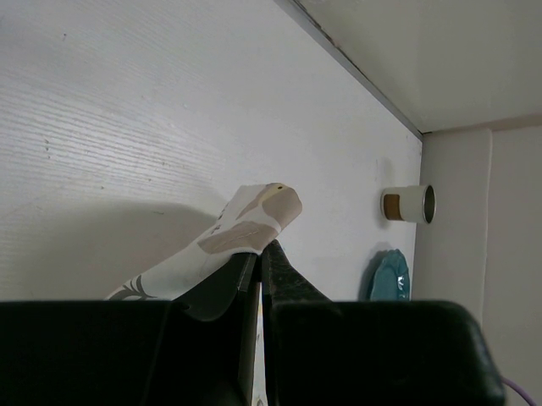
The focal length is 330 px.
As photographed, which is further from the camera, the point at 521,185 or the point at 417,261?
the point at 417,261

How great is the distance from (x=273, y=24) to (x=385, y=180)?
0.388 m

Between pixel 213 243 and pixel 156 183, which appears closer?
pixel 213 243

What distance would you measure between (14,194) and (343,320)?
0.806ft

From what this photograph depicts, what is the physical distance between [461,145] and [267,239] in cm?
87.2

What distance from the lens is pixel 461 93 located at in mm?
652

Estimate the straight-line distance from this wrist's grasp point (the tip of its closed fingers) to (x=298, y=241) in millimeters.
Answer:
297

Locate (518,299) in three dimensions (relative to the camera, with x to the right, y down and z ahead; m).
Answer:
(0.539, 0.201, 0.720)

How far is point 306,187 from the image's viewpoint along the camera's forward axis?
45.3 cm

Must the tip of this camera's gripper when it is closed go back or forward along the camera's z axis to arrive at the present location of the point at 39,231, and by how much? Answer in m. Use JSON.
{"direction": "forward", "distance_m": 0.069}

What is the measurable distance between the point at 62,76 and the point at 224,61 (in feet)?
0.519

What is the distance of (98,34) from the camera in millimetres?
243

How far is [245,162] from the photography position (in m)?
0.363

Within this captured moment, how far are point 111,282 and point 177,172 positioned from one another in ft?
0.350

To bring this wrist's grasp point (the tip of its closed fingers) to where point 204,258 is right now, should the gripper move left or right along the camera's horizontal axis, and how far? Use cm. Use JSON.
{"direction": "left", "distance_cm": 2.5}

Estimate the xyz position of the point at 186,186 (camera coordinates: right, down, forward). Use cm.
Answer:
(-8.0, -2.0, 30.5)

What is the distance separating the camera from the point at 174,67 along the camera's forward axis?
0.292 m

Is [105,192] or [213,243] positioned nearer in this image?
[213,243]

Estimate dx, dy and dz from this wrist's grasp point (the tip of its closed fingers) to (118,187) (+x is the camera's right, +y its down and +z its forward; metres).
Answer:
(-0.115, -0.032, 0.109)

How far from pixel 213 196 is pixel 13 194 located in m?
0.162

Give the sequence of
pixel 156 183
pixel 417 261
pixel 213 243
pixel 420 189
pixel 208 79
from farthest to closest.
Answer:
pixel 417 261 > pixel 420 189 > pixel 208 79 > pixel 156 183 > pixel 213 243

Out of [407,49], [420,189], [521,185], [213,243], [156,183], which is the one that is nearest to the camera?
[213,243]

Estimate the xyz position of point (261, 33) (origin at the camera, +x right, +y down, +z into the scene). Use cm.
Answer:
(-1.4, -20.0, 37.8)

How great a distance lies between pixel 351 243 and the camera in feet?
1.826

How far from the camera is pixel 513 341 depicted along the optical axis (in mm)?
715

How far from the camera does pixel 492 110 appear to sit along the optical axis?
72.0cm

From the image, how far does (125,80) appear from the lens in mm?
259
